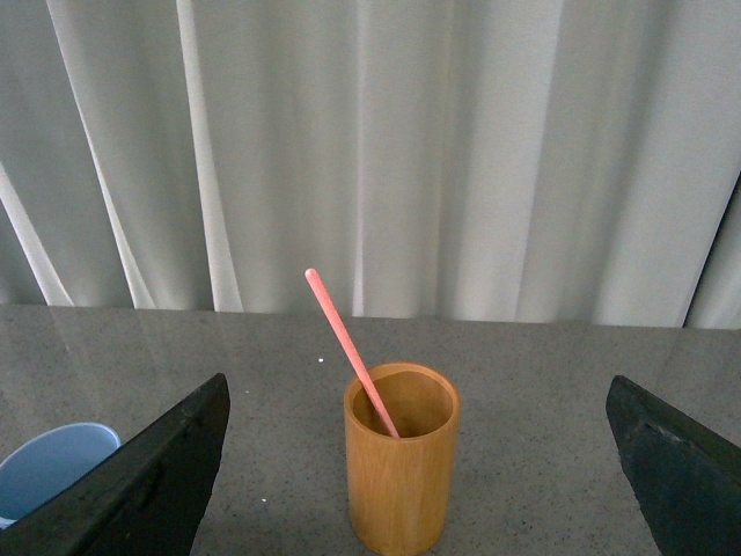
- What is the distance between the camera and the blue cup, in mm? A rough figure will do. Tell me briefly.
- About 330 mm from the camera.
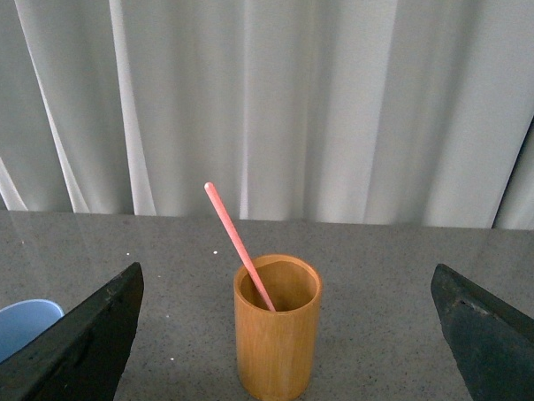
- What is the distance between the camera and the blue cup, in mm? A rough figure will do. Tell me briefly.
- About 329 mm from the camera.
